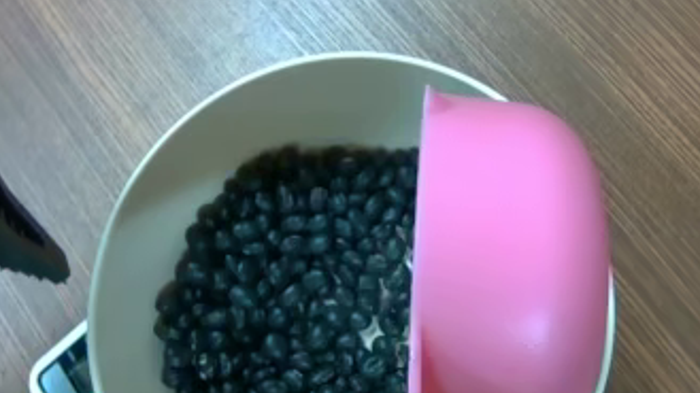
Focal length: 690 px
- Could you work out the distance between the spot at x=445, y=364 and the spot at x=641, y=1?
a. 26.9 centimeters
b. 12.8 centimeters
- a.
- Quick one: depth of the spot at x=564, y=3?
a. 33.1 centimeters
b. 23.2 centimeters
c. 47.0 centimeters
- a.
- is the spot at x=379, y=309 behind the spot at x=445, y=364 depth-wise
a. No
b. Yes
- b.
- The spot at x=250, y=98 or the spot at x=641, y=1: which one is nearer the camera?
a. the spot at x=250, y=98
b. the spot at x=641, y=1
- a.
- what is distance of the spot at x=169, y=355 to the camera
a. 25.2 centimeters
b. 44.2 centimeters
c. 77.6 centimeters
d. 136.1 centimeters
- a.
